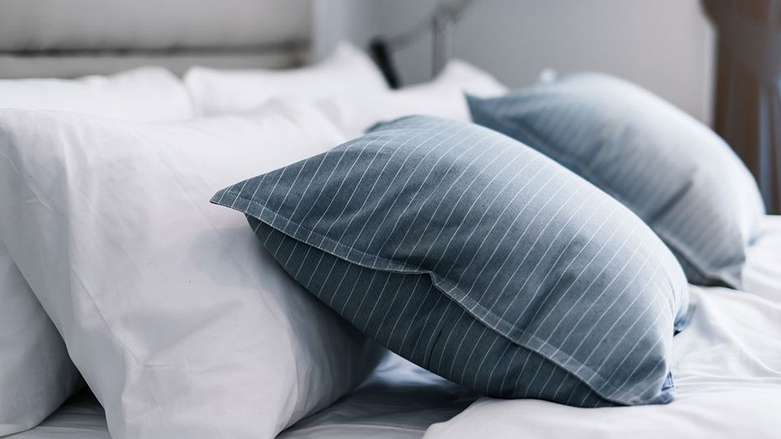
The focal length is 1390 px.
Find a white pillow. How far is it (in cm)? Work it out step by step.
Location: (166, 274)
Edges: (36, 112), (290, 423)
Span in the image = sqrt((290 - 36)^2 + (423 - 112)^2) = 402 px
Physical span ≈ 39.8 cm
Distance = focal length * physical span / span in the image = 1390 * 39.8 / 402 = 137.6 cm
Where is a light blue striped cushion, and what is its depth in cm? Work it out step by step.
Location: (475, 262)
Edges: (232, 186), (669, 338)
Span in the image = sqrt((669 - 232)^2 + (338 - 186)^2) = 463 px
Physical span ≈ 45.6 cm
Distance = focal length * physical span / span in the image = 1390 * 45.6 / 463 = 136.9 cm
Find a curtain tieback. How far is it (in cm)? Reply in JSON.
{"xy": [750, 38], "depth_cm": 272.6}
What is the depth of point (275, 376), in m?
1.375
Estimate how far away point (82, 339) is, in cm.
138.3
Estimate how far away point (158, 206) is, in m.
1.399
